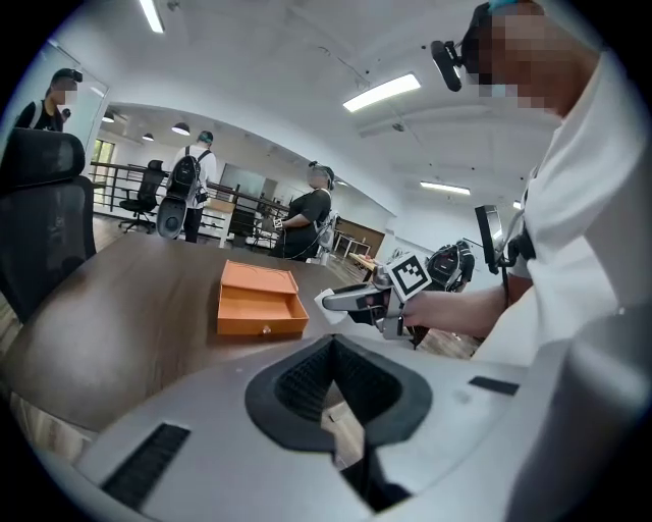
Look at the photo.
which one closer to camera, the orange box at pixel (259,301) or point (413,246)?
the orange box at pixel (259,301)
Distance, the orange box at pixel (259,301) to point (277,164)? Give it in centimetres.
~477.3 centimetres
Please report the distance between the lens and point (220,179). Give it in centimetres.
~346.7 centimetres
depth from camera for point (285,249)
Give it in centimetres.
~121.1 centimetres
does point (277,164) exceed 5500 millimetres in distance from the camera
no
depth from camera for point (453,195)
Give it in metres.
~3.460 metres
